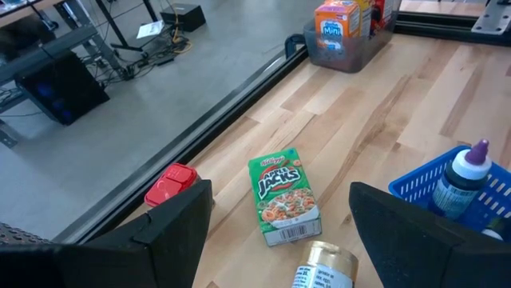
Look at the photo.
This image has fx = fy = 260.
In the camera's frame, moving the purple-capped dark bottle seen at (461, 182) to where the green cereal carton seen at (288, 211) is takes 0.165 metres to the left, 0.045 metres down and 0.066 metres forward.
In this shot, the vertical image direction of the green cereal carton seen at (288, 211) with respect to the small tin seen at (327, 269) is up.
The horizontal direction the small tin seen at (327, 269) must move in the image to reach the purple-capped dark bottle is right.
